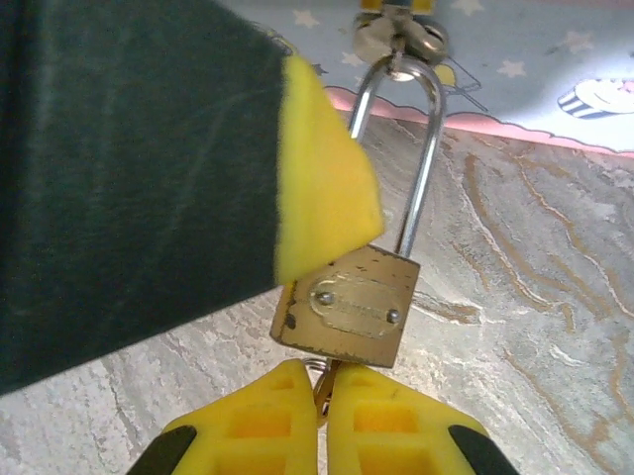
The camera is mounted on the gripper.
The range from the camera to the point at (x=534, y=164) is 121 mm.
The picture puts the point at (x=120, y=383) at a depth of 140 mm.
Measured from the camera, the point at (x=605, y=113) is 102 mm away.
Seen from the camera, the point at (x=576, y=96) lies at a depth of 98 mm.
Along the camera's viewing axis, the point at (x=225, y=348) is 134 mm out.
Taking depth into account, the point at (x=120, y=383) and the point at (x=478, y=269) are 132 mm apart.
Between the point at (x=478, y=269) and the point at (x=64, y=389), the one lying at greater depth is the point at (x=64, y=389).
